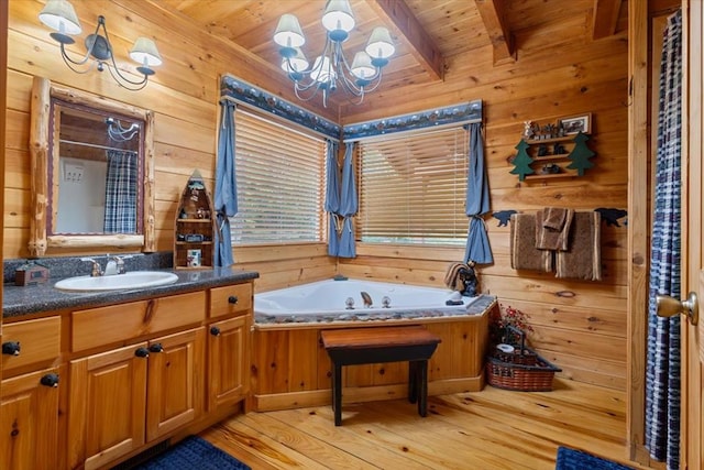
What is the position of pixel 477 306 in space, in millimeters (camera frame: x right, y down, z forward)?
(931, 529, 2607)

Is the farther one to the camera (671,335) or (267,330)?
(267,330)

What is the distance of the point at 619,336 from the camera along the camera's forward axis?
2539mm

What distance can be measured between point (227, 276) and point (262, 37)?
73.9 inches

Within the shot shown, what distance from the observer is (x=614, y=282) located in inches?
101

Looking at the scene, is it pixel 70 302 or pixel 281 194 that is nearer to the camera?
pixel 70 302

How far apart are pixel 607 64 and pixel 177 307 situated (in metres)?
3.28

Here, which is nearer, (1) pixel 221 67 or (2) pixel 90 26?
(2) pixel 90 26

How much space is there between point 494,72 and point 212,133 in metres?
2.36

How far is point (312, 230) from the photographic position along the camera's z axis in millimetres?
3617

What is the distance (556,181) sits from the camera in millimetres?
2742

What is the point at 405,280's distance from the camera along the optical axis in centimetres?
344

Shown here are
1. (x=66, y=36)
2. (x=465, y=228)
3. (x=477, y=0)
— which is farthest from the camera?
(x=465, y=228)

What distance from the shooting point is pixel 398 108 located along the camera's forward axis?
3480 mm

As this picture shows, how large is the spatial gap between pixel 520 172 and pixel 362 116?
5.57 feet

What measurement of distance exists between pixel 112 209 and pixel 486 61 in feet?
10.0

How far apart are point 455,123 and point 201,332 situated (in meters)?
2.60

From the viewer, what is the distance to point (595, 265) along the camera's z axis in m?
2.52

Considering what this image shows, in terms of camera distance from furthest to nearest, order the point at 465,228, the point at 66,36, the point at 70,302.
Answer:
the point at 465,228, the point at 66,36, the point at 70,302

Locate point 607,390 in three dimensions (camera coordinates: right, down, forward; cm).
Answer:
(184, 111, 253)

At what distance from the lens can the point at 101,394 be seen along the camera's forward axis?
1475mm

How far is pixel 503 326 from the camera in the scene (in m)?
2.83

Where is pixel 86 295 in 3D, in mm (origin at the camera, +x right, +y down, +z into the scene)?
(-1065, 243, 1414)
